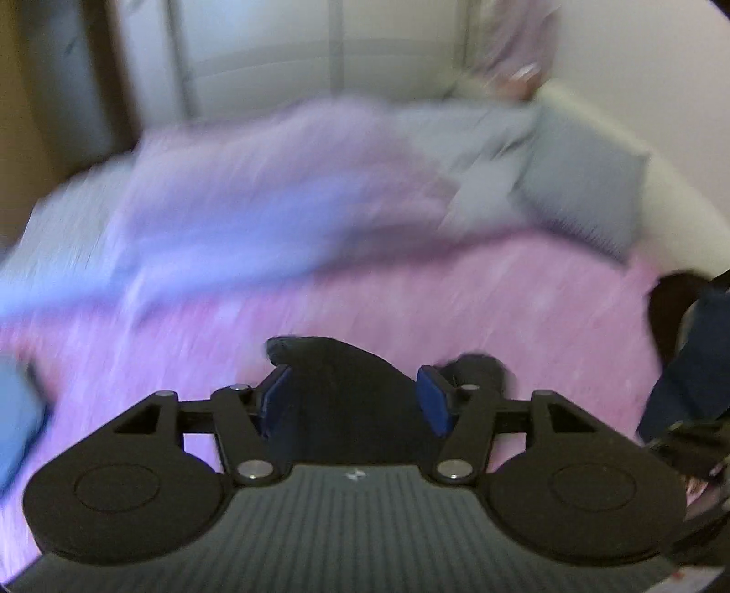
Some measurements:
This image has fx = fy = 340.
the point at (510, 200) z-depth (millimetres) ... 784
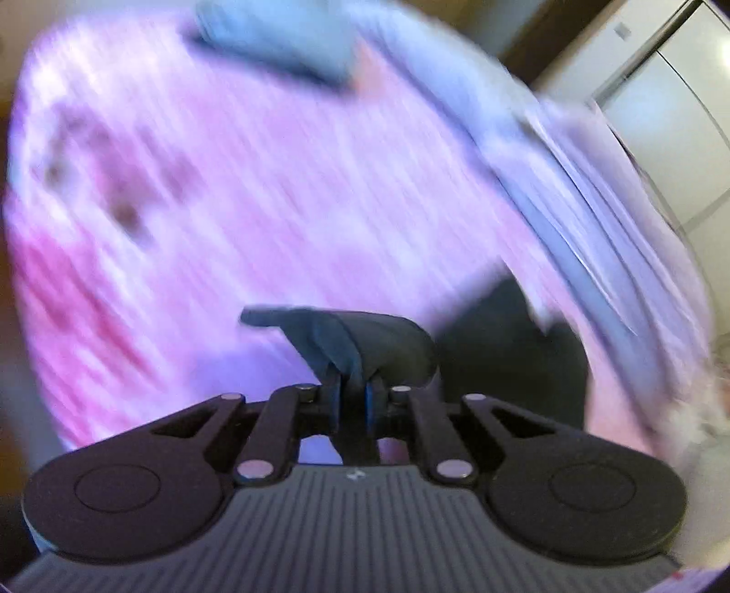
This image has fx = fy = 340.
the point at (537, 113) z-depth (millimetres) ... 545
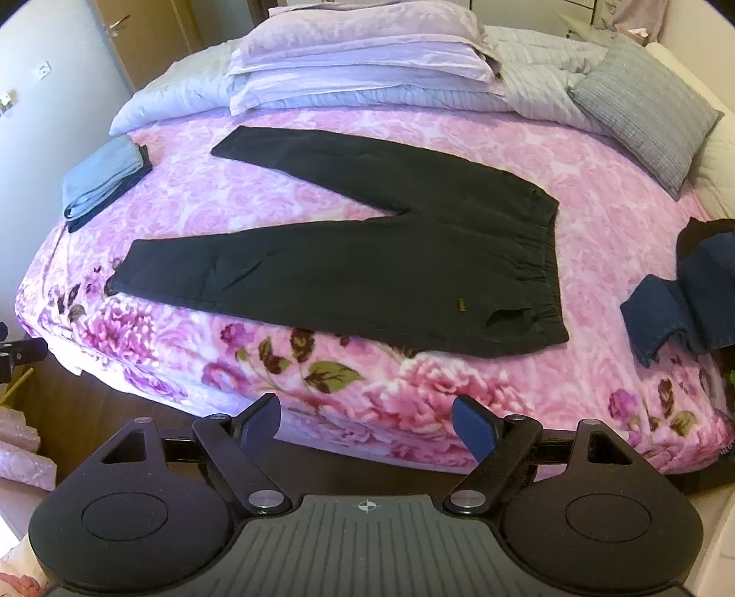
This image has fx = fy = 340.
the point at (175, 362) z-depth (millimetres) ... 514
